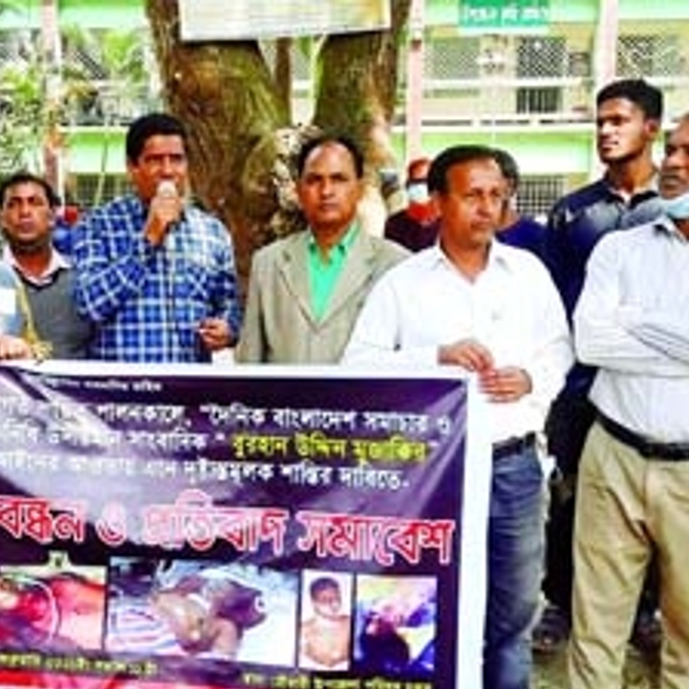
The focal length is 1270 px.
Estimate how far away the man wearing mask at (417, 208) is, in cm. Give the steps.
Edges: (429, 159), (396, 242)
Actual size ≈ 37.7 cm
Size in pixels = √((429 − 396)² + (242 − 159)²) = 89 px
Depth = focal length × actual size / size in pixels = 1270 × 37.7 / 89 = 538.0 cm
